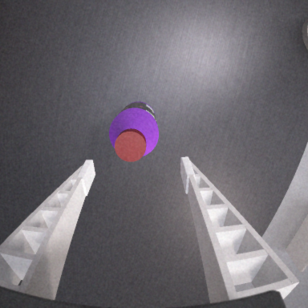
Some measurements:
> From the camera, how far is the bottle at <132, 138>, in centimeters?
Approximately 19.1 cm.
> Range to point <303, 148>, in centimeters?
The camera is 37.7 cm from point <303, 148>.
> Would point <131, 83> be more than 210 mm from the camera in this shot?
yes
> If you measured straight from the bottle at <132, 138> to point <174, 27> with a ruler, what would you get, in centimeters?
I'd say 23.0 cm.
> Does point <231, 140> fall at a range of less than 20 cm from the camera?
no
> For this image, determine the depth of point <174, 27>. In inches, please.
Its depth is about 11.8 in.
